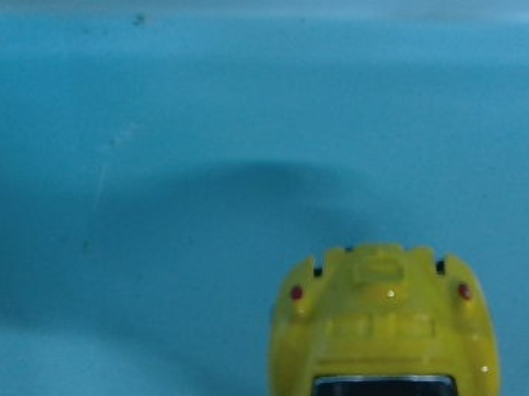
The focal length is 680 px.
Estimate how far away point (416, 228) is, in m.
0.19
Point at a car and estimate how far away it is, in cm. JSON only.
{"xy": [383, 357], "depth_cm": 12.4}
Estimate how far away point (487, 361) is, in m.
0.13
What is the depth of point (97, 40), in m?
0.19
